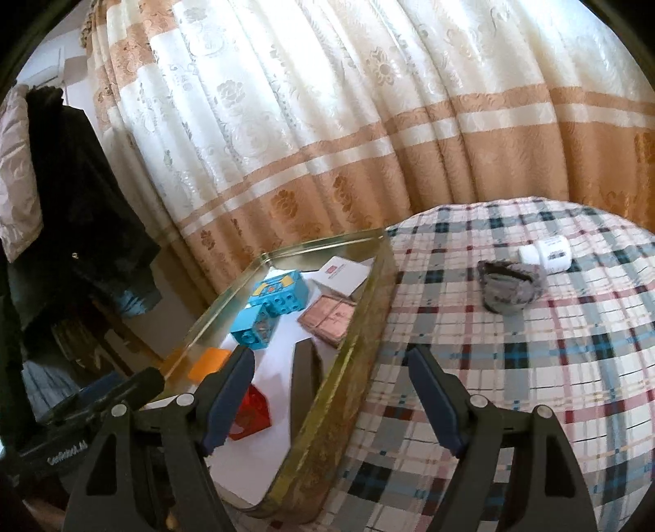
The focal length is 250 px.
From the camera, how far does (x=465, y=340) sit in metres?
0.179

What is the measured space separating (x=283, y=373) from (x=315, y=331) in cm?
4.9

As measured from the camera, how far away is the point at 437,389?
7.6cm

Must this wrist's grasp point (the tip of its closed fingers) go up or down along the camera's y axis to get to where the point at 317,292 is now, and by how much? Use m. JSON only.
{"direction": "up", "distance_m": 0.024}

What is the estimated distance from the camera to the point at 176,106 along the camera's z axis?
500 mm

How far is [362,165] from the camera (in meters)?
0.496

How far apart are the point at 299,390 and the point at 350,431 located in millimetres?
45

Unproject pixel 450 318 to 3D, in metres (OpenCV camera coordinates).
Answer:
(0.107, 0.033, 0.206)

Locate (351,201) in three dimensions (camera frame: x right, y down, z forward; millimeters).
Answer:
(46, -174, 520)

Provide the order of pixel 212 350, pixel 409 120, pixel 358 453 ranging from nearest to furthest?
pixel 358 453 < pixel 212 350 < pixel 409 120

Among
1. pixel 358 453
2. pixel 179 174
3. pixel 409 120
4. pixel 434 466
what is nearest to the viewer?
pixel 434 466

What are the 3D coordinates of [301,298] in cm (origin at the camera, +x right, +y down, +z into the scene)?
(-3.3, 1.9, 28.4)

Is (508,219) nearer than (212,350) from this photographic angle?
No

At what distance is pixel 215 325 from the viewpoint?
282mm

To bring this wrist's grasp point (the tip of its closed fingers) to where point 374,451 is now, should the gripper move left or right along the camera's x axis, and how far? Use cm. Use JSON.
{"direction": "right", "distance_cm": 2.8}

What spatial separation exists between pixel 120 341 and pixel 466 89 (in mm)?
1266

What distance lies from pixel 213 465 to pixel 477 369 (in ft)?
0.715

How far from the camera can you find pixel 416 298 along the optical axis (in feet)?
0.812

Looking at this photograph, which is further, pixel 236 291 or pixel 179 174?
pixel 179 174

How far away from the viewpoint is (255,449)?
151 mm

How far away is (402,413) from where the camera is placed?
6.03 inches

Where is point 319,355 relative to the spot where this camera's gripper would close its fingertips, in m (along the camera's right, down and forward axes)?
(-0.010, 0.025, 0.077)

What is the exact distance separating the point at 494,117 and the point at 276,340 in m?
0.464

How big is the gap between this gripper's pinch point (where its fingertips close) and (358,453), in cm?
8.0

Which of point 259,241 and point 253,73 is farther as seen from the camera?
point 259,241

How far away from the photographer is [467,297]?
216 millimetres

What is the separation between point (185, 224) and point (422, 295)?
2.906ft
